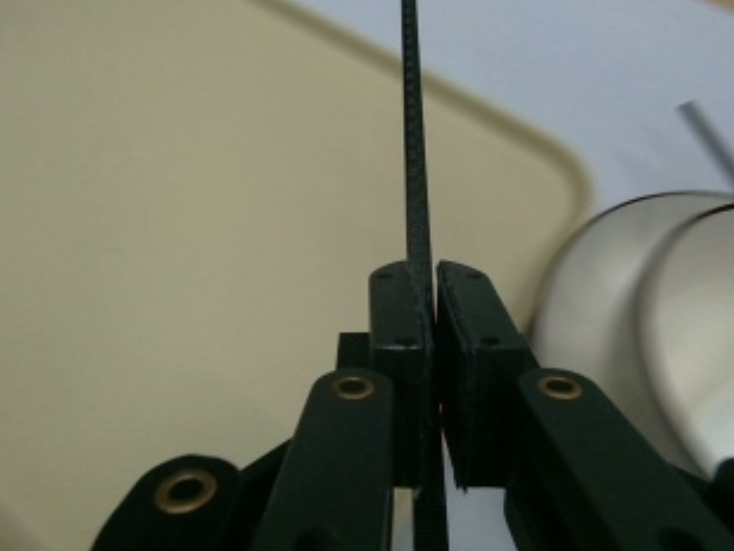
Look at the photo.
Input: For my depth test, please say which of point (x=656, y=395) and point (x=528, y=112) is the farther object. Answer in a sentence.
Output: Point (x=528, y=112) is deeper.
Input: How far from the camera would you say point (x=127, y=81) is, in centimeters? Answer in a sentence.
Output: The depth is 26.3cm.
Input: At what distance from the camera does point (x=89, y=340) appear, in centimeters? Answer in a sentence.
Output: It's roughly 18.9cm from the lens.
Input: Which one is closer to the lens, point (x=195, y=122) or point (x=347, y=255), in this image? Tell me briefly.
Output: Going with point (x=347, y=255).
